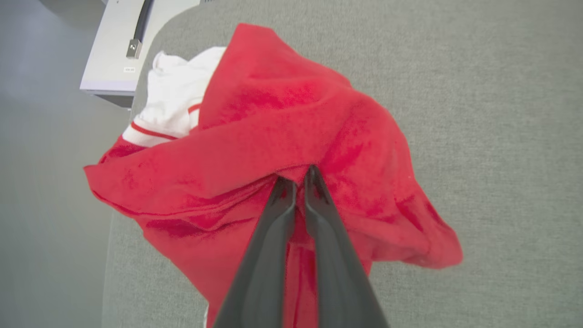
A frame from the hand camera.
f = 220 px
Query: What's the distance to the point at <103, 251> from the camera position? Roughly is fine.
Result: Estimated at 0.65 metres.
Query: How much distance separates the camera from the point at <136, 233>? Roughly is fine.
Result: About 0.21 metres.
Query: What's the distance to the point at <463, 69> from the camera position? Roughly is fine.
Result: 0.19 metres, roughly.
Query: Determine whether the point at <202, 11> is located at a distance greater than 0.14 metres from the camera. Write 1 for yes and 0 for no.
Result: 1
Query: Where along the depth axis is the point at <130, 235>, counting from the camera? Roughly is fine.
Result: About 0.22 metres.
Query: Who is nearer to the camera, the point at <525, 54> or the point at <145, 13>?
Result: It's the point at <525, 54>.
